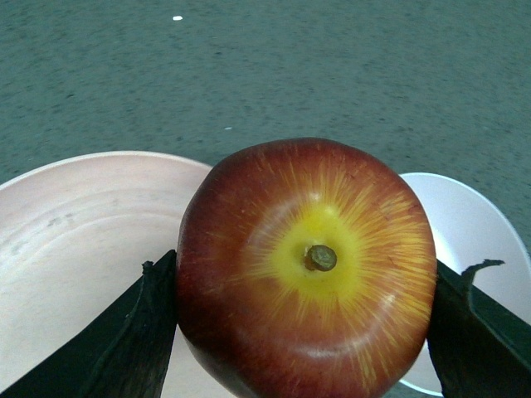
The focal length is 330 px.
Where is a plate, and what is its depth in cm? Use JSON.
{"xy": [473, 232], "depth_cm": 21.1}
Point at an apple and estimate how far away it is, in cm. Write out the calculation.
Location: (307, 263)
Edge pixels: (177, 267), (436, 267)
Size in the image = 436 - 177 = 259 px
Actual size ≈ 6.6 cm
Distance = focal length · actual size / size in the image = 330 · 6.6 / 259 = 8.4 cm
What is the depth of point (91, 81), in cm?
23.8
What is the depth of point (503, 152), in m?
0.275
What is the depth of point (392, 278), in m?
0.078
